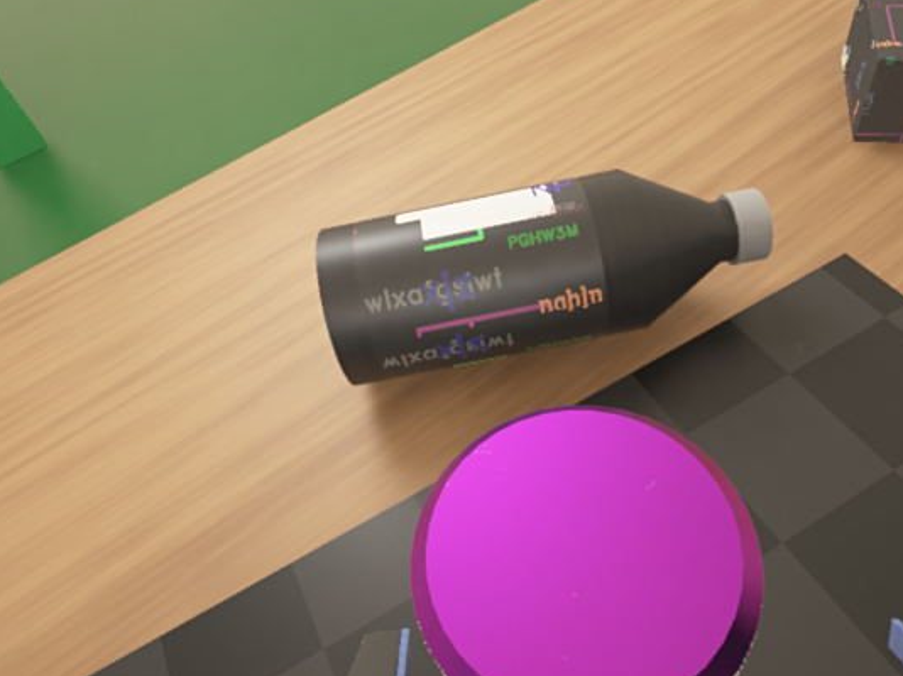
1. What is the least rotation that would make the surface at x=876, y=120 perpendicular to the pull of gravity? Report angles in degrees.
90
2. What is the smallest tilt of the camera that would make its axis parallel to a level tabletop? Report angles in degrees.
50
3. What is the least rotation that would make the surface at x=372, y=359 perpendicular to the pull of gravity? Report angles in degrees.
85
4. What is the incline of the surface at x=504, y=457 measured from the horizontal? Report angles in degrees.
0
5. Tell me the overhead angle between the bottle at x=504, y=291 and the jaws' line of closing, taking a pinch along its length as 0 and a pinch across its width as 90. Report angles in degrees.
6
